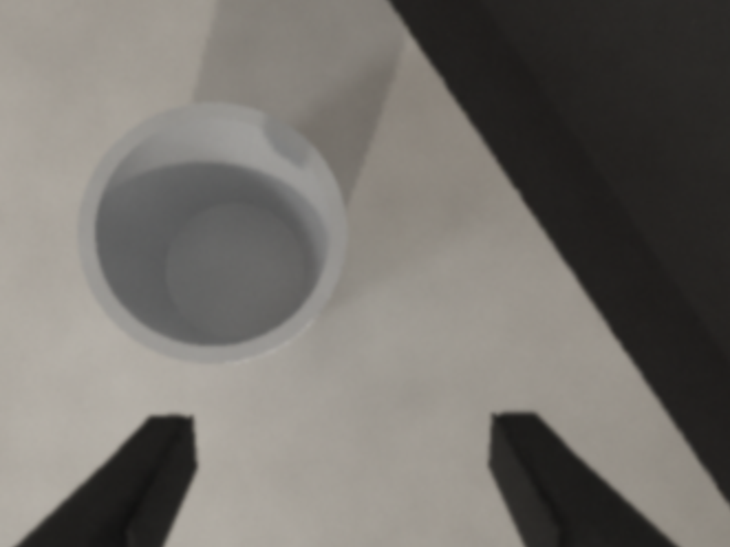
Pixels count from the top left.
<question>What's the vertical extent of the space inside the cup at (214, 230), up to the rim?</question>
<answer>About 5.3 centimetres</answer>
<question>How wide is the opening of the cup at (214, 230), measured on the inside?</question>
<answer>About 5.5 centimetres</answer>
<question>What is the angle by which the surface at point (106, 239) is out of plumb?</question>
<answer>About 2 deg</answer>
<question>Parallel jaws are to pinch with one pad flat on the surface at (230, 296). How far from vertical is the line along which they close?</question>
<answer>About 0 deg</answer>
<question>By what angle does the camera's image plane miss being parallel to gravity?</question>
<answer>About 78 deg</answer>
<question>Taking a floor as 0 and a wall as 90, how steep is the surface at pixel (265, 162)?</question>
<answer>About 86 deg</answer>
